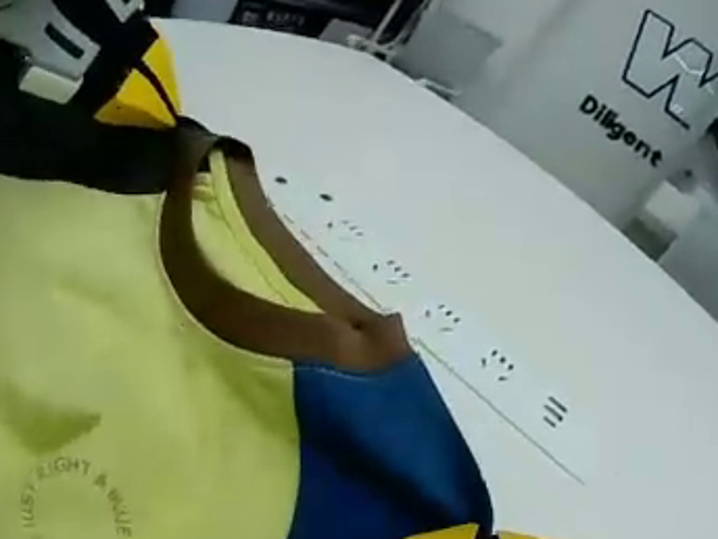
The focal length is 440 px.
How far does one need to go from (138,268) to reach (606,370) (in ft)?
1.004

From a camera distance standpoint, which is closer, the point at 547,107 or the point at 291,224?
the point at 291,224

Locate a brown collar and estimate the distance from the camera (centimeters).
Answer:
(272, 276), 19.3 centimeters

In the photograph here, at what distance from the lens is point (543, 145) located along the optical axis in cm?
220.3

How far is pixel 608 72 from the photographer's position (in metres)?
1.910

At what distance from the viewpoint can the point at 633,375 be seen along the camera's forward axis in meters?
0.292

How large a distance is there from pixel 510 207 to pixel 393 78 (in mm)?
458

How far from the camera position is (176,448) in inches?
4.93

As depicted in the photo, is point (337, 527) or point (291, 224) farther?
point (291, 224)

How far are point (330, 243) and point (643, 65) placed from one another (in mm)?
2360

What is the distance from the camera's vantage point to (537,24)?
183.4 cm

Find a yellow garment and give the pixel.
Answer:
(34,433)

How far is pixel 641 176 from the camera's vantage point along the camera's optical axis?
1.921m

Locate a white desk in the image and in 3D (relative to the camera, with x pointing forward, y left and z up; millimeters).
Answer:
(660, 412), at (266, -227, -107)

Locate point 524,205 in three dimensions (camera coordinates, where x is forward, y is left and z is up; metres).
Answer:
(0.499, -0.195, 0.080)

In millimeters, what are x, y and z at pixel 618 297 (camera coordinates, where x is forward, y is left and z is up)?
(412, -275, -25)

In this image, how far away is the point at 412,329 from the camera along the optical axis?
0.754 feet

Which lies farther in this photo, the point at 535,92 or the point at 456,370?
the point at 535,92

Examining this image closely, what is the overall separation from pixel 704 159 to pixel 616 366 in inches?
85.28

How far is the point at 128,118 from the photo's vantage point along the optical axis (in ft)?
0.640
